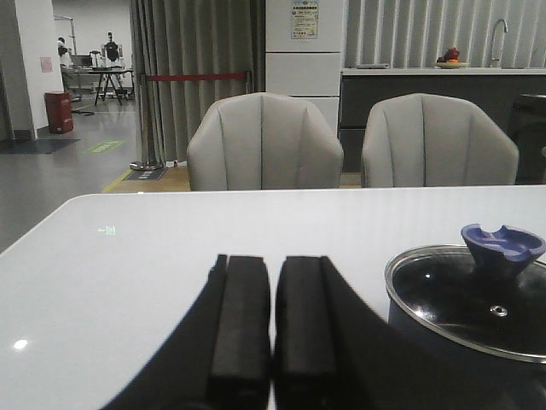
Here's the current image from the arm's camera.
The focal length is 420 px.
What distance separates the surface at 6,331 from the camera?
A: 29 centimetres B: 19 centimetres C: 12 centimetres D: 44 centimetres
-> D
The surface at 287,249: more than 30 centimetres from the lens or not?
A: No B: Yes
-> B
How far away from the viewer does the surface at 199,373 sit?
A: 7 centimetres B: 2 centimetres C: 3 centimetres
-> A
